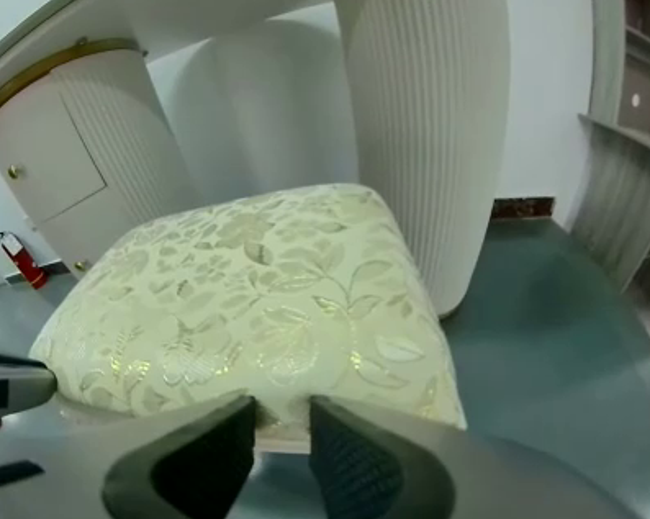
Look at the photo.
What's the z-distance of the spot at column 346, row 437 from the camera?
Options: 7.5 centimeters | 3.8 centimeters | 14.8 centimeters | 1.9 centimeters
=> 7.5 centimeters
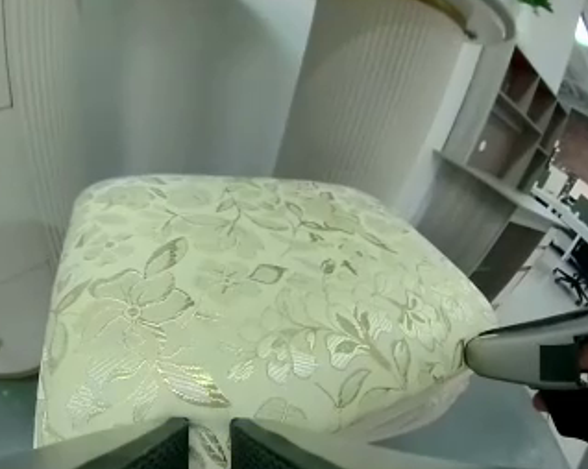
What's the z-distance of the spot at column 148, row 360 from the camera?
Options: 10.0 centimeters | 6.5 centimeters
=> 10.0 centimeters
